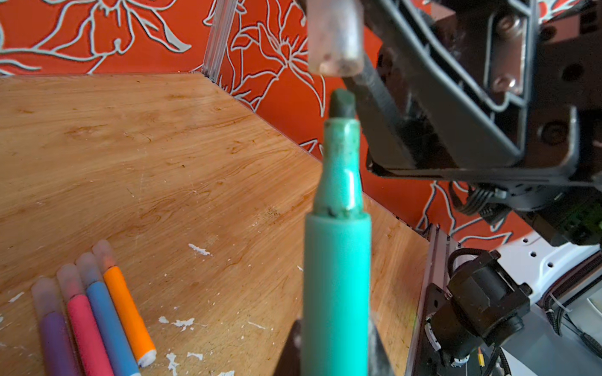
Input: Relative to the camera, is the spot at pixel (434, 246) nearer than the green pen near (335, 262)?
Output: No.
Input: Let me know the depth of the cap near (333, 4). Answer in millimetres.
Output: ~69 mm.
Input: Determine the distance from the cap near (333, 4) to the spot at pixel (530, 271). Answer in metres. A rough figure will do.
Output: ~0.39 m.
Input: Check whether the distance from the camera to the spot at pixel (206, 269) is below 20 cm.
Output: No.
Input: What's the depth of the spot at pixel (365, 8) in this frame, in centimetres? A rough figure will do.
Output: ~7 cm.
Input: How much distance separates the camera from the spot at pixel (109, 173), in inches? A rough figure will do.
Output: ~16 in.
